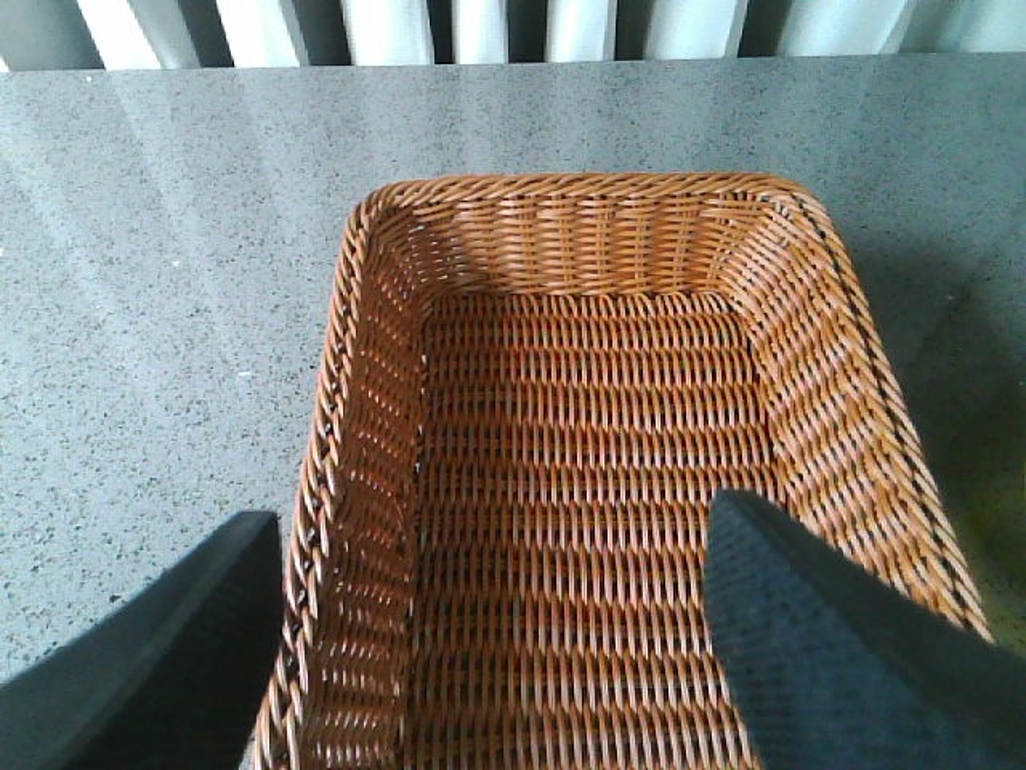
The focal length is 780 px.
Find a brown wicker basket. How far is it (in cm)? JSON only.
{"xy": [565, 356], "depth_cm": 41.2}
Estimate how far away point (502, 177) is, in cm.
41.6
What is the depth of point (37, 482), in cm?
38.1
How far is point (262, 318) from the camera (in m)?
0.443
